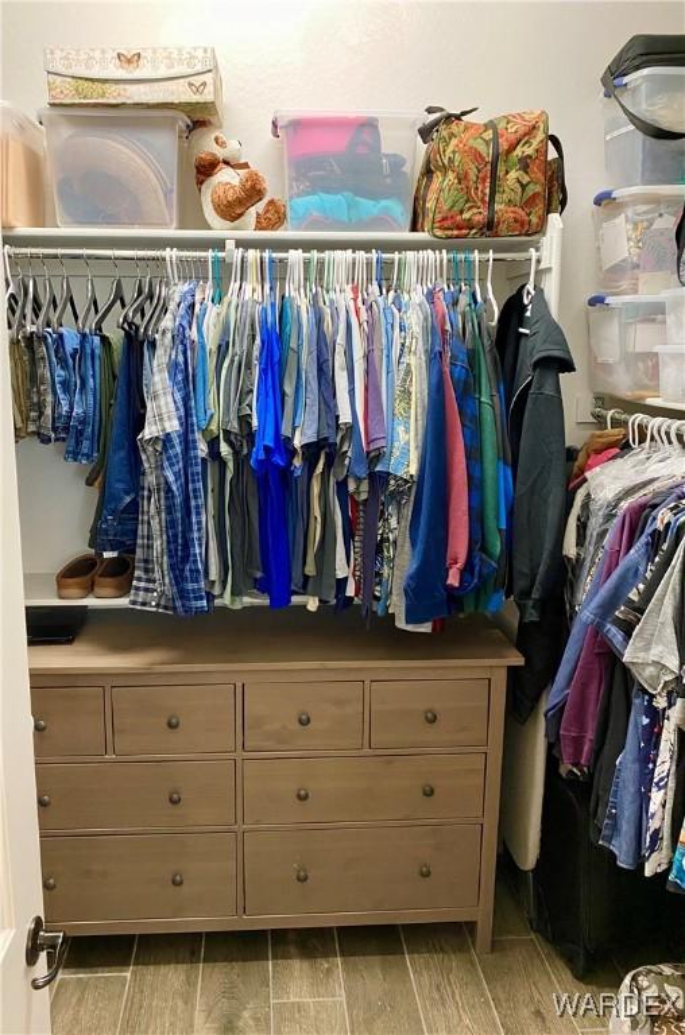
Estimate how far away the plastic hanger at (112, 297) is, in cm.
229.7
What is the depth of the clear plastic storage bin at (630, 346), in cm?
233.8
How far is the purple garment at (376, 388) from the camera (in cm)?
217.2
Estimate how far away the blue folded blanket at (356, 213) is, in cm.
231.4
